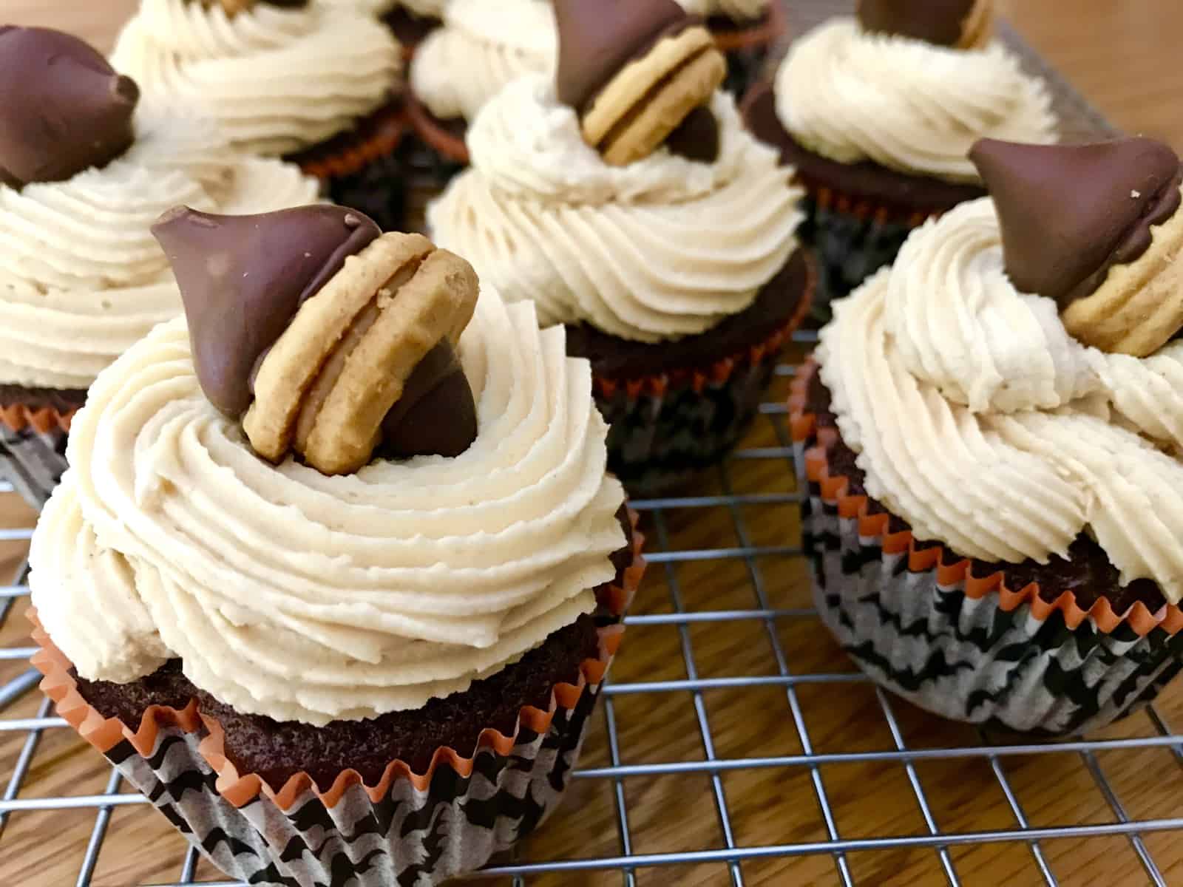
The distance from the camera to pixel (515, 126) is 224 millimetres.
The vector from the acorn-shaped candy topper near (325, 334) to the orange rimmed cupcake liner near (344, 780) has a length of 45 millimetres.
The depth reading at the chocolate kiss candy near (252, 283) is 151 millimetres.
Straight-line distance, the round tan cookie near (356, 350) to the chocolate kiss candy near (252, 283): 12 millimetres.
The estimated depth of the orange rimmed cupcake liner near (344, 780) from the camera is 153 millimetres.
